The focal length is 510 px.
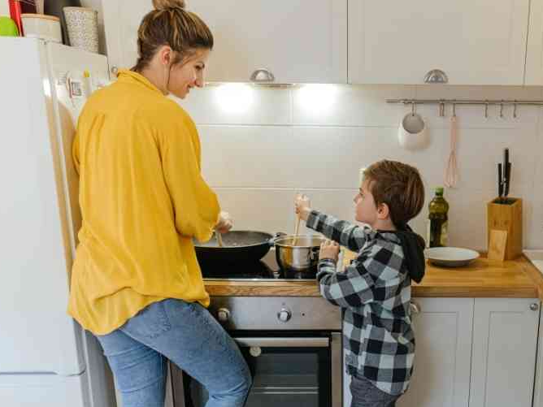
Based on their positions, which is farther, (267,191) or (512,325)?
(267,191)

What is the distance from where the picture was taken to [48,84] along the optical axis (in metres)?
1.31

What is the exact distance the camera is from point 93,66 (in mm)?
1577

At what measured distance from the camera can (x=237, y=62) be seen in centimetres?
162

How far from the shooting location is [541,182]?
1.91 meters

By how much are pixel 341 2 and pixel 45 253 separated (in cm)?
113

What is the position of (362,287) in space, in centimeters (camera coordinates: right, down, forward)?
(24, 22, 132)

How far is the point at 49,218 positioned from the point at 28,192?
8 centimetres

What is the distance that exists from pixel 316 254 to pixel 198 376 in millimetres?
505

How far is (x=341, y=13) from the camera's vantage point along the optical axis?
5.18 ft

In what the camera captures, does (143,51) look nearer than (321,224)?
Yes

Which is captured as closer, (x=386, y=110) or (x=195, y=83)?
(x=195, y=83)

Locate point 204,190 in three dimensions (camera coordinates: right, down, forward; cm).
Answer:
(-17, -3, 130)

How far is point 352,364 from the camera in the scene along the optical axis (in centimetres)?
142

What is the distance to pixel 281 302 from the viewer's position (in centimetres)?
151

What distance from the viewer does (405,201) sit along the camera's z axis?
1337 mm

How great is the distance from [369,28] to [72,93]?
90 centimetres

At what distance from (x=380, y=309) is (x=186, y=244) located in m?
0.55

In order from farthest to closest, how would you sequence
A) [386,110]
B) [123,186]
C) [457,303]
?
1. [386,110]
2. [457,303]
3. [123,186]

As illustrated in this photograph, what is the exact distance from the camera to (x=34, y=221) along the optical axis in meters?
1.35

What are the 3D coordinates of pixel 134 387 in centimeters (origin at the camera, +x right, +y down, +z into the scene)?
(-38, 51, 140)

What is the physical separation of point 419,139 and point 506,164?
322 millimetres

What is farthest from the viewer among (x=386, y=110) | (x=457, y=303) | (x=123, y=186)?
(x=386, y=110)
